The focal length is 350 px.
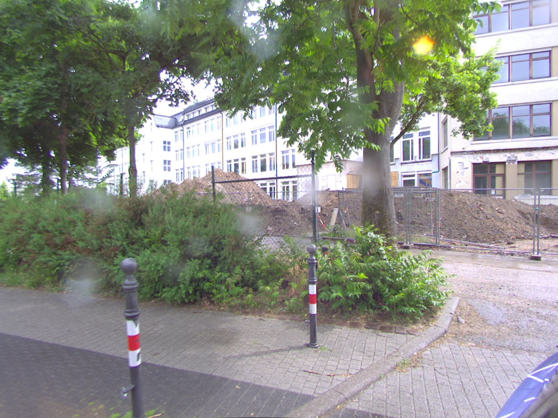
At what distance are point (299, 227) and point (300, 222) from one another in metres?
0.57

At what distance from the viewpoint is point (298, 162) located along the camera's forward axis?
42.0m

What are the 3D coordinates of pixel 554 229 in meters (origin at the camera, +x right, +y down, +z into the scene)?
(13.26, 0.93, 17.46)

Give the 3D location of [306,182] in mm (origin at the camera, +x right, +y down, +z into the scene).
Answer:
(3257, -3058, 41598)

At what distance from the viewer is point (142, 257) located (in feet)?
17.5

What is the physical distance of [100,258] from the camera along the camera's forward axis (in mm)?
5896

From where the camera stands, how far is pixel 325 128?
162 inches

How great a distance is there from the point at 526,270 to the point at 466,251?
2981 millimetres

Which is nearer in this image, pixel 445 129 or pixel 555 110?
pixel 555 110

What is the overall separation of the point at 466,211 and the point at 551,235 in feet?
11.6

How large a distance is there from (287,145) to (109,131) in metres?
10.0

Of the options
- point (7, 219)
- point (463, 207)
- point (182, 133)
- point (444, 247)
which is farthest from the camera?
point (182, 133)

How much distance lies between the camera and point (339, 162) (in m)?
4.52

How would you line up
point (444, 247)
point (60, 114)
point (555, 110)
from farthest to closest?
point (555, 110) > point (444, 247) > point (60, 114)

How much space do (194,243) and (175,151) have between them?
7048cm

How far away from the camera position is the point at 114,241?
564 cm

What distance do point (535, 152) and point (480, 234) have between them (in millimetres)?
16642

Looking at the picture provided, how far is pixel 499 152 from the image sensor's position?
2747 cm

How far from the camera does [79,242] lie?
599cm

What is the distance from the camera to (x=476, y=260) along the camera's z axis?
9.94 meters

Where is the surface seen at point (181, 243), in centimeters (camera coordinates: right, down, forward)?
(-158, 54, 555)

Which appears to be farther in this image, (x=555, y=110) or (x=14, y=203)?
(x=555, y=110)

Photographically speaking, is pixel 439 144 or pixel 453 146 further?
pixel 439 144
